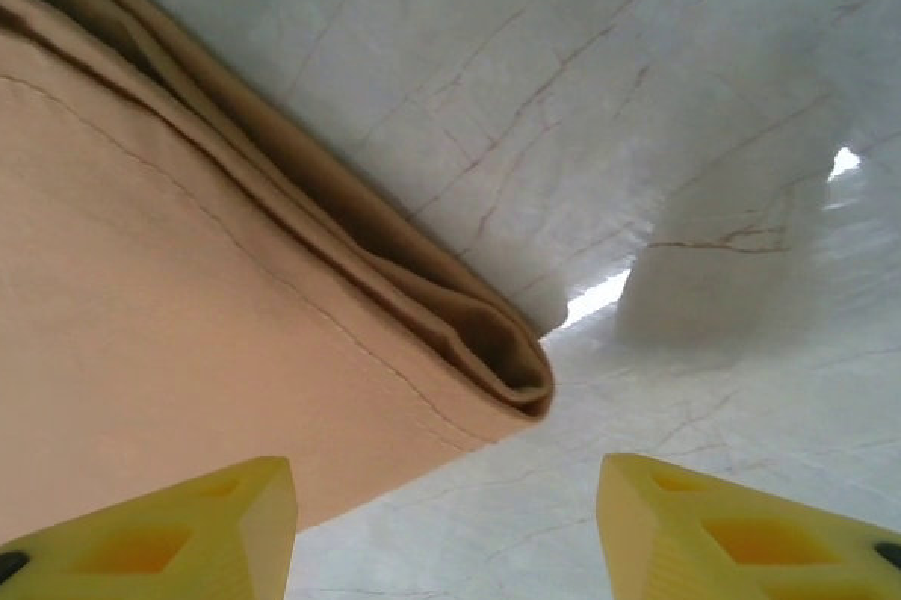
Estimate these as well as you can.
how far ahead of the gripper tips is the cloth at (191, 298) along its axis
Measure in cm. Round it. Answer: 3 centimetres
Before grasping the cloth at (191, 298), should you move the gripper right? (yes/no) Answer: no
